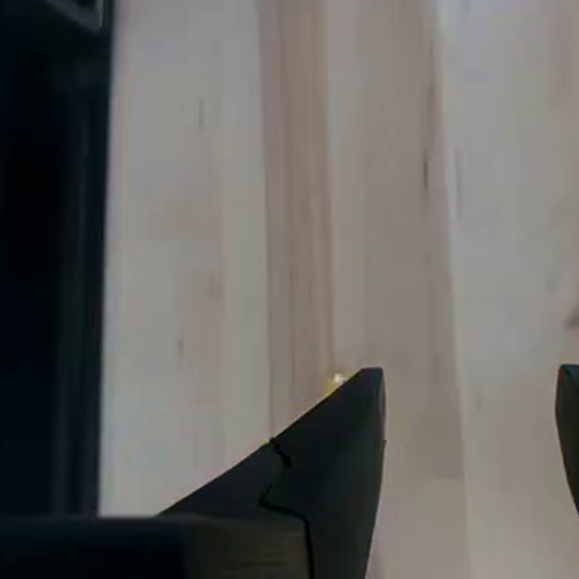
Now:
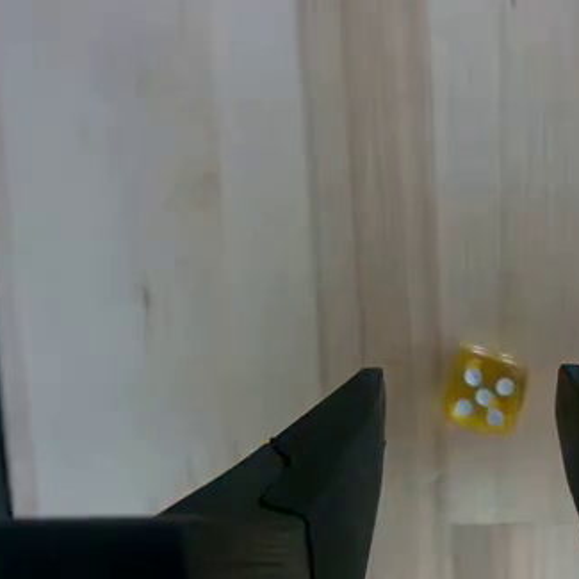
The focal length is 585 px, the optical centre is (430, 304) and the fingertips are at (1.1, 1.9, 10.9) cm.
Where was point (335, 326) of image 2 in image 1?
[280, 364]
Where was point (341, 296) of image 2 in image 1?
[281, 349]
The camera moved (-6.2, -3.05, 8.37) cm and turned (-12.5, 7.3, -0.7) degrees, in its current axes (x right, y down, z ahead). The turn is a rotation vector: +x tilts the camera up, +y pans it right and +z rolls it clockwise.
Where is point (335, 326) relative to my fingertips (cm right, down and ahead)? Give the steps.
Match in image 1: (280, 364)
Lens distortion: small
Corrected for the turn = (280, 364) rotated by (12.5, -7.3, 0.7) degrees = (197, 233)
Parallax in x = 197 - 335 = -138 px
Pixels from centre = 197 - 430 = -233 px
Depth = (focal length * move right - pixels from centre * move ahead) / parallax = (585 * (-6.2) - (-233) * 8.37) / (-138) = (-3627 - (-1950.21)) / (-138) = -1676.79 / (-138) = 12.2 cm
Right of the camera = (x - centre x) * depth / focal length = (335 - 430) * 12.2 / 585 = -2.0 cm
Down from the camera = (y - centre y) * depth / focal length = (326 - 304) * 12.2 / 585 = 0.5 cm
Offset = (right, down, depth) - fingertips = (-2.0, 0.5, 12.2) - (1.1, 1.9, 10.9) = (-3.1, -1.4, 1.3) cm
Between the fingers? no
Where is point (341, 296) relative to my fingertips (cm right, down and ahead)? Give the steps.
Match in image 1: (281, 349)
Lens distortion: small
Corrected for the turn = (281, 349) rotated by (12.5, -7.3, 0.7) degrees = (197, 217)
Parallax in x = 197 - 341 = -144 px
Pixels from centre = 197 - 430 = -233 px
Depth = (focal length * move right - pixels from centre * move ahead) / parallax = (585 * (-6.2) - (-233) * 8.37) / (-144) = (-3627 - (-1950.21)) / (-144) = -1676.79 / (-144) = 11.6 cm
Right of the camera = (x - centre x) * depth / focal length = (341 - 430) * 11.6 / 585 = -1.8 cm
Down from the camera = (y - centre y) * depth / focal length = (296 - 304) * 11.6 / 585 = -0.2 cm
Offset = (right, down, depth) - fingertips = (-1.8, -0.2, 11.6) - (1.1, 1.9, 10.9) = (-2.9, -2.1, 0.7) cm
Between the fingers? maybe
